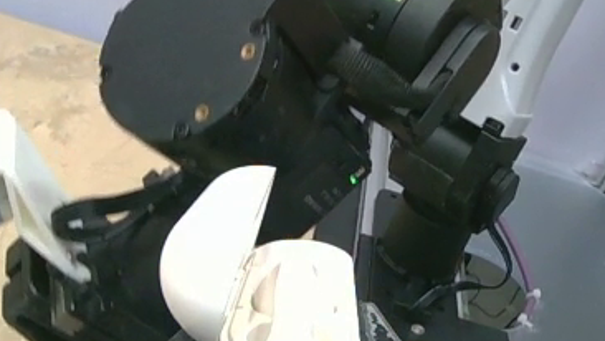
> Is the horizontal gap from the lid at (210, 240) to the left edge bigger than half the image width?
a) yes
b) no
b) no
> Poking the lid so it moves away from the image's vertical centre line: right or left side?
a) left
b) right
b) right
